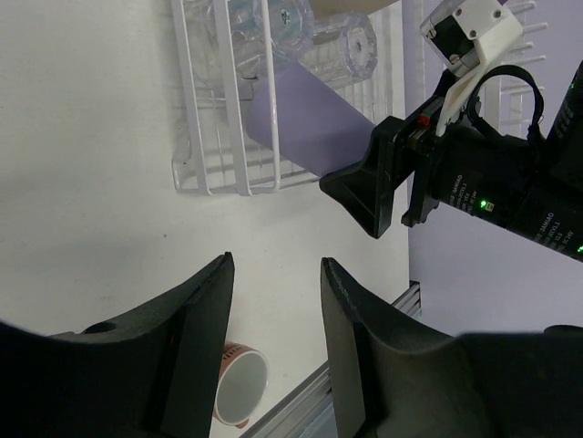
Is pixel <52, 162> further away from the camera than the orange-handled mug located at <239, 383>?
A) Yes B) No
B) No
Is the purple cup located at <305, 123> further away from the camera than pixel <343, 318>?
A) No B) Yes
B) Yes
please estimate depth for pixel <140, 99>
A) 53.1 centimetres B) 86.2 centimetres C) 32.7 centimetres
C) 32.7 centimetres
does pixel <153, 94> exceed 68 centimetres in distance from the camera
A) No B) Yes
A) No
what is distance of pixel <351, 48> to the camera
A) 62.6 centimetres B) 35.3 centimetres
B) 35.3 centimetres
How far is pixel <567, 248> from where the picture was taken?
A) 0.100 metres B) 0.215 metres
B) 0.215 metres
